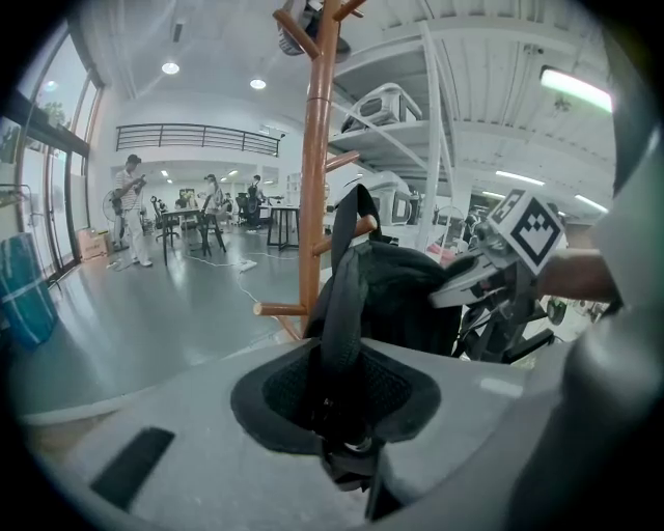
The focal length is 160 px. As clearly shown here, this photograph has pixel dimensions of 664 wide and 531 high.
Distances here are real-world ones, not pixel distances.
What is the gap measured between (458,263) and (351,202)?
0.182 metres

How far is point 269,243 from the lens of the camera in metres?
2.796

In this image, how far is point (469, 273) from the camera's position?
156 mm

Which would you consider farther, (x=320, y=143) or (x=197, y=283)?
(x=197, y=283)

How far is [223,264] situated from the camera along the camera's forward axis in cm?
186.4

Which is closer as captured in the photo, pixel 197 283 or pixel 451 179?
pixel 451 179

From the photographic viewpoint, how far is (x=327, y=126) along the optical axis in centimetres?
16.3

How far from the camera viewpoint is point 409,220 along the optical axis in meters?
0.869

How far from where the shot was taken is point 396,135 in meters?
0.520

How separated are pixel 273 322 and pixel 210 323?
19.04 inches

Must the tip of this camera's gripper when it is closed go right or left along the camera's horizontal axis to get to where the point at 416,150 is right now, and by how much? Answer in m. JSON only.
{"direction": "right", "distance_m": 0.415}

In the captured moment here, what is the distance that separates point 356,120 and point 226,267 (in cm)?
208.2

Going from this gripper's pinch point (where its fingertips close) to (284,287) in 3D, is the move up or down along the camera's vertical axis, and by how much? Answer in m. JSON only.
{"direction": "down", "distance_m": 0.201}

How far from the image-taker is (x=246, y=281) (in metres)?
1.543

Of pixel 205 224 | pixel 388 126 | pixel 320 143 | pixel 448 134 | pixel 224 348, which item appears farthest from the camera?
pixel 205 224

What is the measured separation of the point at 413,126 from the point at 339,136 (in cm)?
36.2

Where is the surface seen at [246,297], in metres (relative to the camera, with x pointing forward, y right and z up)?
(1.288, -0.777, -0.313)

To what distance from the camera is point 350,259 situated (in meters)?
0.118

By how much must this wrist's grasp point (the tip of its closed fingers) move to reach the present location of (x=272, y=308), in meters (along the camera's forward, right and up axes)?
(0.078, -0.085, -0.005)

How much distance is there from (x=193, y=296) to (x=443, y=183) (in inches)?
97.31

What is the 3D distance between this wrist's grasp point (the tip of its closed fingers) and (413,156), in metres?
0.600

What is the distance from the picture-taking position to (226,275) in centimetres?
162.3

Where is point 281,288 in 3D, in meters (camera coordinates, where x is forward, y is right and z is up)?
(1.489, -0.504, -0.261)

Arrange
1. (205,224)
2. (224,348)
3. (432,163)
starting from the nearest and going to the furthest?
1. (432,163)
2. (224,348)
3. (205,224)

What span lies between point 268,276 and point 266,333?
882 millimetres

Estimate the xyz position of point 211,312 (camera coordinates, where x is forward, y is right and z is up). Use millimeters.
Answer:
(1032, -968, -402)
